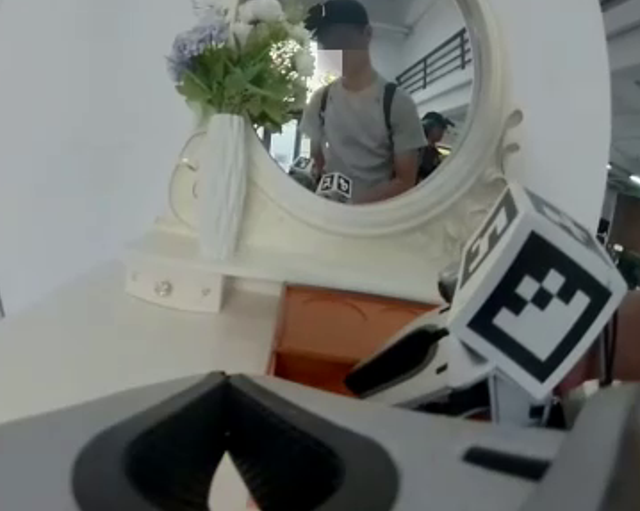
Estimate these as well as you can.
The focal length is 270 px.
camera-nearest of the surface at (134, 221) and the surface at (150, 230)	The surface at (150, 230)
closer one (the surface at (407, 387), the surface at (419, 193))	The surface at (407, 387)
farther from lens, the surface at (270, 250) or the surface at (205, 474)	The surface at (270, 250)
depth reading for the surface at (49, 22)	32.8 centimetres
